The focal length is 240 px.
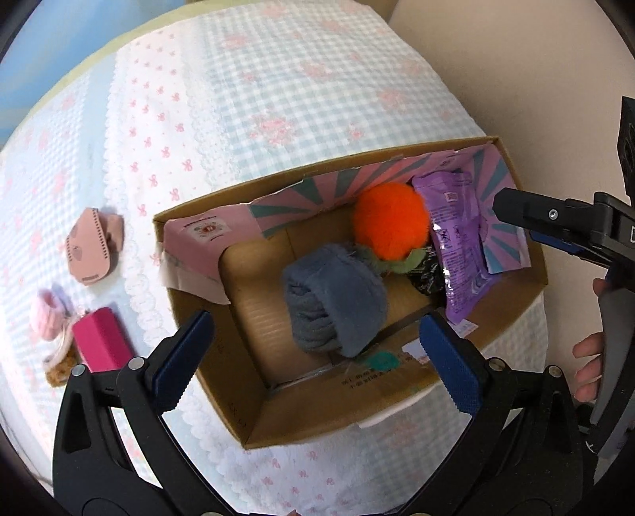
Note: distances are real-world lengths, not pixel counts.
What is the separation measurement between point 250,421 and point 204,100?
34.0 centimetres

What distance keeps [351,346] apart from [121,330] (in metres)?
0.234

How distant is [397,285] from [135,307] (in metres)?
0.269

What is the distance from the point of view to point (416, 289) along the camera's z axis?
0.231 m

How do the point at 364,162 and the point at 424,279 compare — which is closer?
the point at 364,162

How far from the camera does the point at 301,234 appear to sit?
0.228 metres

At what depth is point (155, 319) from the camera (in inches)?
7.81

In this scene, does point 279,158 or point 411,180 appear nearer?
point 411,180

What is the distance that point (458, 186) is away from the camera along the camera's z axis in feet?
0.710

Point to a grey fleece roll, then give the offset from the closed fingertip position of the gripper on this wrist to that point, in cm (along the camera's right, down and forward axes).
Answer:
[337,298], offset (1.4, -0.3, 2.8)

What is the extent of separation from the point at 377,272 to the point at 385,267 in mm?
17

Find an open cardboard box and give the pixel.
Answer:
[408, 405]

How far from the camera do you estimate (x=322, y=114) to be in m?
0.259

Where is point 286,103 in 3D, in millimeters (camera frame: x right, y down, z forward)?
(-36, -175, 255)

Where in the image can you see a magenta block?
[103,337]

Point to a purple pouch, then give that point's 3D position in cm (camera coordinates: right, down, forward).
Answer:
(456, 246), at (13.4, -0.3, 20.8)

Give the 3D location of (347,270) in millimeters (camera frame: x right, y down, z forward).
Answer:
(21, 15, 166)

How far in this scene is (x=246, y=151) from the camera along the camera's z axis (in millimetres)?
238

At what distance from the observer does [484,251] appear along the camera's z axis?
0.721ft

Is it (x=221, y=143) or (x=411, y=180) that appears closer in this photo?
(x=411, y=180)

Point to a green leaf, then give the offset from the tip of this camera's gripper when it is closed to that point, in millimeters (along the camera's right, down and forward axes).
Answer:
(398, 266), offset (67, -21, 61)

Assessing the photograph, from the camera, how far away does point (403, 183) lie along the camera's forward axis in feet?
0.669
